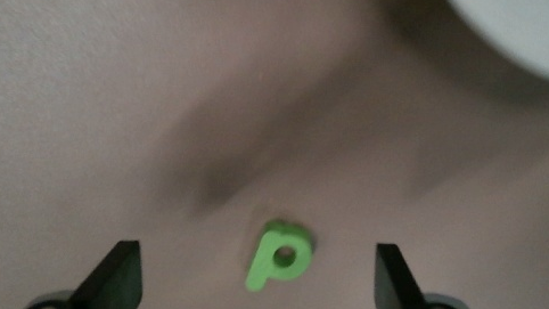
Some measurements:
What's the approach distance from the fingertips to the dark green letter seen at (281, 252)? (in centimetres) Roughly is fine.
Approximately 3 centimetres.

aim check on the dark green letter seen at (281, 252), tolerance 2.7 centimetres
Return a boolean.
true

